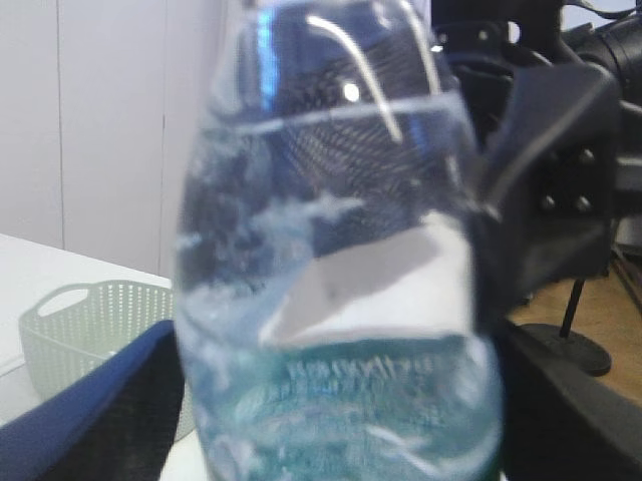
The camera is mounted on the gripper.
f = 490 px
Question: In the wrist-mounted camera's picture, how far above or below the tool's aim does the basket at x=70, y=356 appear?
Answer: 206 millimetres down

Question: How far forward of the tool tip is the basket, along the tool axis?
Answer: 283 millimetres

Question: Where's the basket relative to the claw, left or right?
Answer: left

